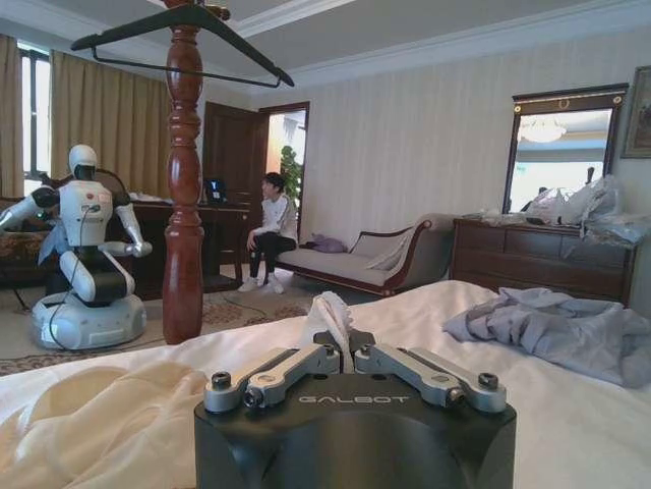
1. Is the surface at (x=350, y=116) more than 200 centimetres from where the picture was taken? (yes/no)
Yes.
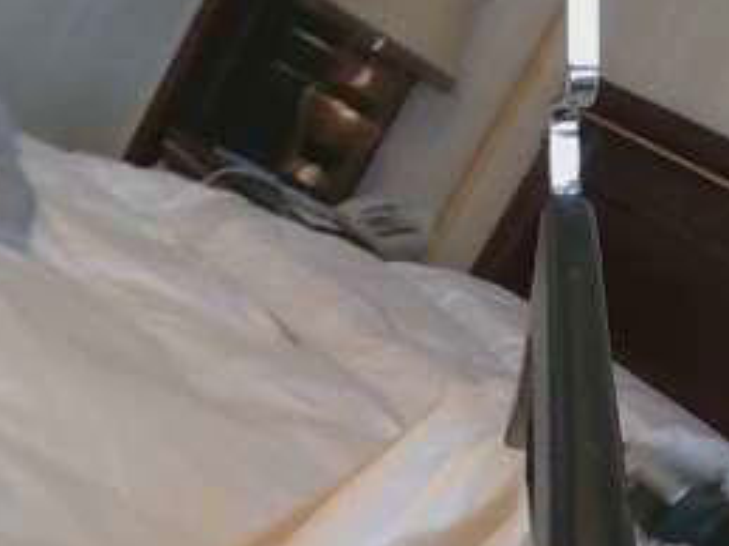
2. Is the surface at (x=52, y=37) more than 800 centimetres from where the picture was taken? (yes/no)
No.
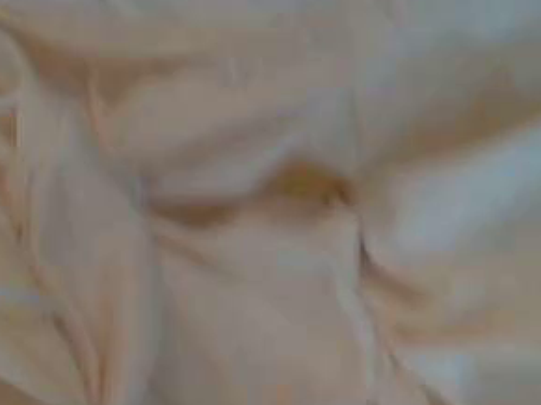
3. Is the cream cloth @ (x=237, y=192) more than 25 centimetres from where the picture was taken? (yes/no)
Yes.
